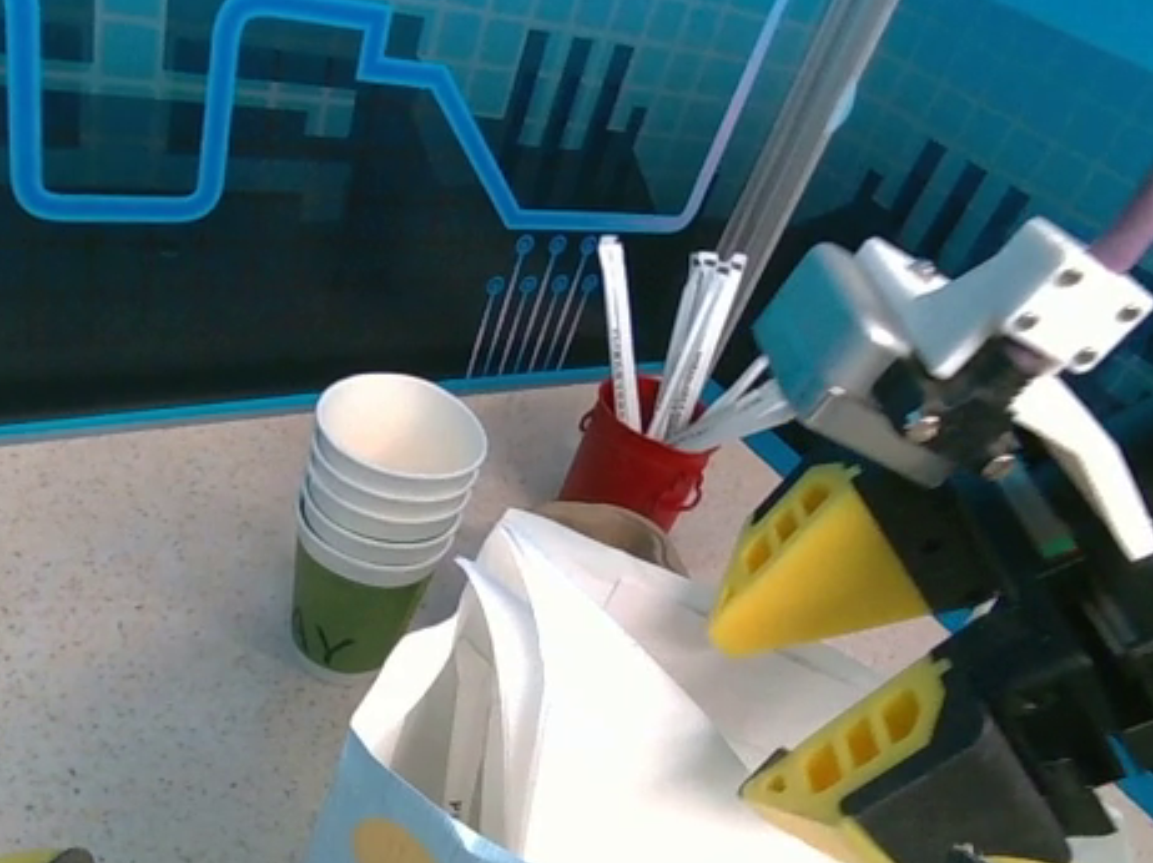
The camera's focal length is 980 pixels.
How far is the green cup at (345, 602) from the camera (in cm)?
54.2
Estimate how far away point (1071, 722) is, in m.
0.194
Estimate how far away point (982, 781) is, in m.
0.196
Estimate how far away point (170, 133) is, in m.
0.615
